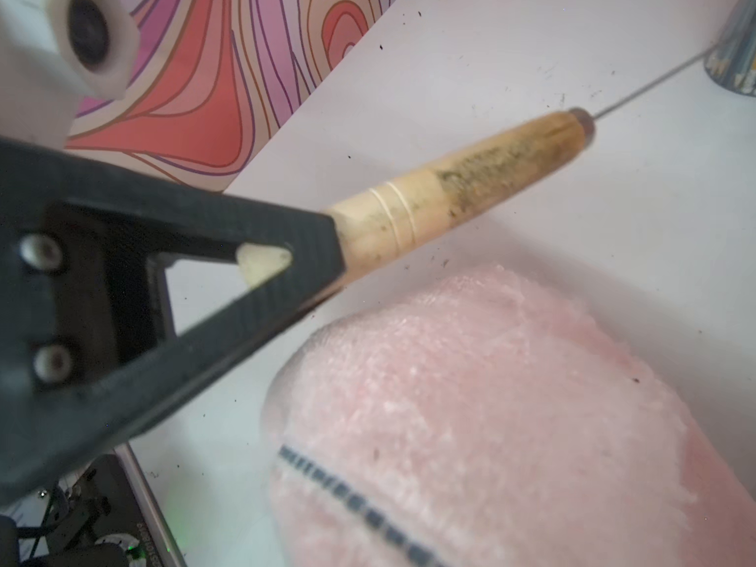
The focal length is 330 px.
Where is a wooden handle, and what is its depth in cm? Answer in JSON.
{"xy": [401, 213], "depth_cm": 9.8}
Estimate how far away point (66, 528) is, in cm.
27.4
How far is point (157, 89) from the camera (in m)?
0.395
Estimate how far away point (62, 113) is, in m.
0.109
